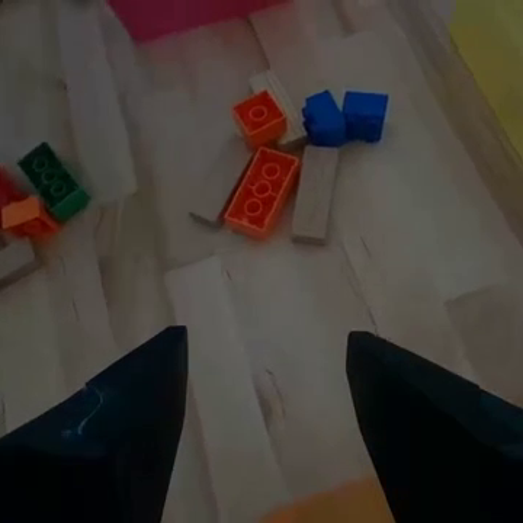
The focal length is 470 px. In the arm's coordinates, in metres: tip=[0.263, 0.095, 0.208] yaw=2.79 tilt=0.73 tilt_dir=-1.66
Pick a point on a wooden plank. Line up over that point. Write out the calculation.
Wooden plank: at (321, 157)
Spot straight below the gripper: (318, 400)
Gap right in the picture ≈ 0.013 m
Gap up in the picture ≈ 0.176 m
Picture right, in the arm's axes = (cos(yaw), sin(yaw)) = (cos(2.79), sin(2.79)) = (-0.939, 0.344)
Picture up, in the arm's axes = (-sin(yaw), cos(yaw)) = (-0.344, -0.939)
Move = gap right × picture right + gap up × picture up = 0.013 × (-0.939, 0.344) + 0.176 × (-0.344, -0.939) = (-0.073, -0.161) m
New position = tip + move = (0.263, 0.095) + (-0.073, -0.161) = (0.190, -0.066) m
Distance to move = √((-0.073)² + (-0.161)²) = 0.177 m
Lined up before the move (within 0.02 m)? 0.177 ≥ 0.02, so no
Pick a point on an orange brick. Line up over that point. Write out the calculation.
Orange brick: at (270, 179)
Spot straight below the gripper: (318, 400)
Gap right in the picture ≈ -0.024 m
Gap up in the picture ≈ 0.156 m
Picture right, in the arm's axes = (cos(yaw), sin(yaw)) = (cos(2.79), sin(2.79)) = (-0.939, 0.344)
Picture up, in the arm's axes = (-sin(yaw), cos(yaw)) = (-0.344, -0.939)
Move = gap right × picture right + gap up × picture up = -0.024 × (-0.939, 0.344) + 0.156 × (-0.344, -0.939) = (-0.031, -0.155) m
New position = tip + move = (0.263, 0.095) + (-0.031, -0.155) = (0.232, -0.060) m
Distance to move = √((-0.031)² + (-0.155)²) = 0.158 m
Lined up before the move (within 0.02 m)? 0.158 ≥ 0.02, so no
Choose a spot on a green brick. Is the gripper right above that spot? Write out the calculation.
Green brick: at (64, 195)
Spot straight below the gripper: (318, 400)
Gap right in the picture ≈ -0.191 m
Gap up in the picture ≈ 0.160 m
Picture right, in the arm's axes = (cos(yaw), sin(yaw)) = (cos(2.79), sin(2.79)) = (-0.939, 0.344)
Picture up, in the arm's axes = (-sin(yaw), cos(yaw)) = (-0.344, -0.939)
Move = gap right × picture right + gap up × picture up = -0.191 × (-0.939, 0.344) + 0.160 × (-0.344, -0.939) = (0.124, -0.216) m
New position = tip + move = (0.263, 0.095) + (0.124, -0.216) = (0.387, -0.121) m
Distance to move = √(0.124² + (-0.216)²) = 0.249 m
Lined up (within 0.02 m)? 0.249 ≥ 0.02, so no
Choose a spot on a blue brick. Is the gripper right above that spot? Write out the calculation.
Blue brick: at (326, 122)
Spot straight below the gripper: (318, 400)
Gap right in the picture ≈ 0.019 m
Gap up in the picture ≈ 0.195 m
Picture right, in the arm's axes = (cos(yaw), sin(yaw)) = (cos(2.79), sin(2.79)) = (-0.939, 0.344)
Picture up, in the arm's axes = (-sin(yaw), cos(yaw)) = (-0.344, -0.939)
Move = gap right × picture right + gap up × picture up = 0.019 × (-0.939, 0.344) + 0.195 × (-0.344, -0.939) = (-0.085, -0.177) m
New position = tip + move = (0.263, 0.095) + (-0.085, -0.177) = (0.178, -0.082) m
Distance to move = √((-0.085)² + (-0.177)²) = 0.196 m
Lined up (within 0.02 m)? 0.196 ≥ 0.02, so no
